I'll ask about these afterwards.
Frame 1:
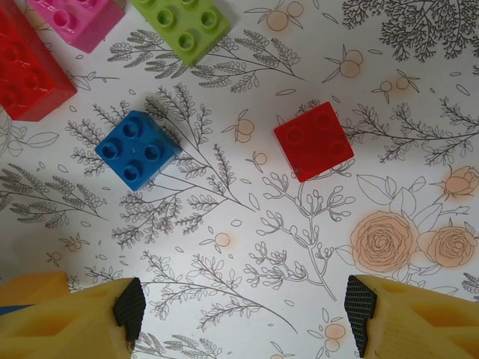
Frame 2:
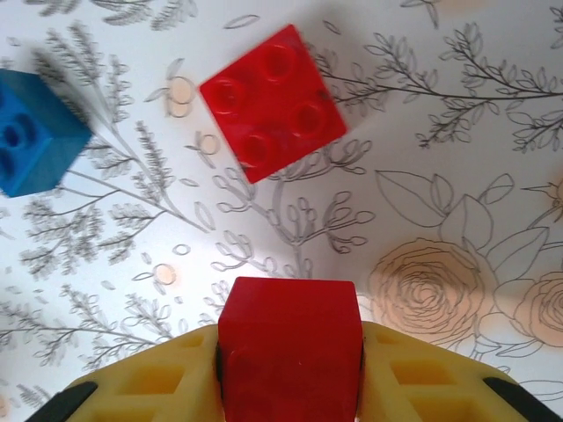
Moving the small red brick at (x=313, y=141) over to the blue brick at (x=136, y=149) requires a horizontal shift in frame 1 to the left.
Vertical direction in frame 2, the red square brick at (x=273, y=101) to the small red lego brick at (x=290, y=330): down.
